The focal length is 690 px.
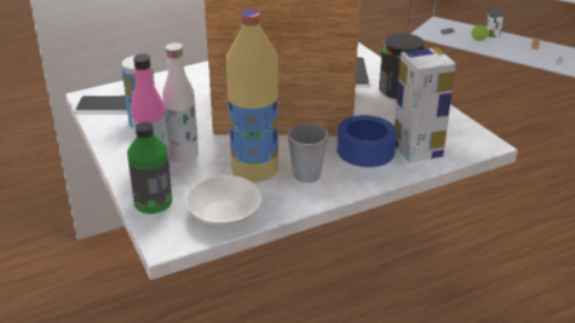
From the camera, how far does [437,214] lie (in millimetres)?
2217

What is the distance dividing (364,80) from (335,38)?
1.021 feet

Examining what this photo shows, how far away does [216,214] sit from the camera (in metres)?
1.19

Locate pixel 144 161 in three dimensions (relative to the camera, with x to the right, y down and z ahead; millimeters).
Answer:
(-235, 1, 1130)

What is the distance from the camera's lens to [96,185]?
6.632 ft

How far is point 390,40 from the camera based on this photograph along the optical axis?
4.868ft

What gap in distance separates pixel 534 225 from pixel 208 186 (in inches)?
51.30

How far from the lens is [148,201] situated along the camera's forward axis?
1177 millimetres

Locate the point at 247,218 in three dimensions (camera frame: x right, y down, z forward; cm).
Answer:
(-6.6, 9.3, 114.9)

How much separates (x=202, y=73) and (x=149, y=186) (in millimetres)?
530

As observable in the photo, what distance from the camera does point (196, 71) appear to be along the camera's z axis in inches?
64.18

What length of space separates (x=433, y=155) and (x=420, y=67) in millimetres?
193

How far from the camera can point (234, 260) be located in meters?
2.03

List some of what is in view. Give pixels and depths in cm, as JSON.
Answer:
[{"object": "phone", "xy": [102, 104], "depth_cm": 148.6}, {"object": "bottle", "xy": [149, 171], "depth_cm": 114.2}]

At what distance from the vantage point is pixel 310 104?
1360 mm
